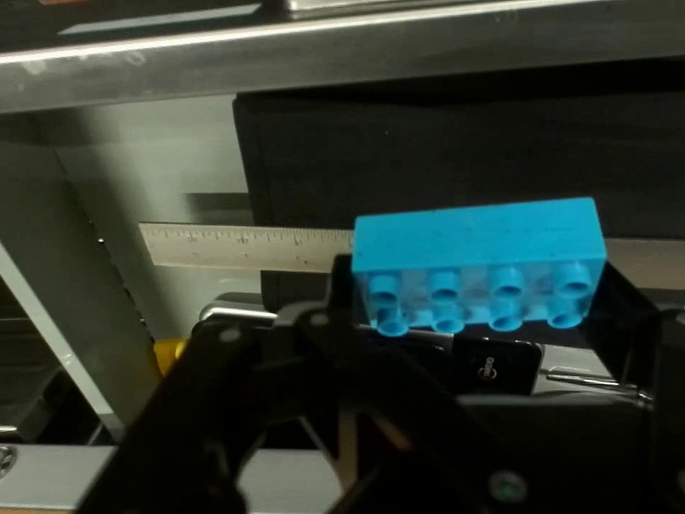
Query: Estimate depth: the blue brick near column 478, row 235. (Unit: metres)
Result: Roughly 0.141 m from the viewpoint.
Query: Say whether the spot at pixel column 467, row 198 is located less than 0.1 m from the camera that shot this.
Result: No
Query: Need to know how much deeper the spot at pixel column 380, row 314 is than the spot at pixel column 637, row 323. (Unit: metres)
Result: The gap is 0.027 m.
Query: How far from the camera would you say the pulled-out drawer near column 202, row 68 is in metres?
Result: About 0.183 m.
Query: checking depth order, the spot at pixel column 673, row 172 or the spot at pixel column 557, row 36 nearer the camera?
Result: It looks like the spot at pixel column 557, row 36 is nearer.
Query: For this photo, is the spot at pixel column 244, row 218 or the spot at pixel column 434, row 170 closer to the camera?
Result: Going with the spot at pixel column 434, row 170.
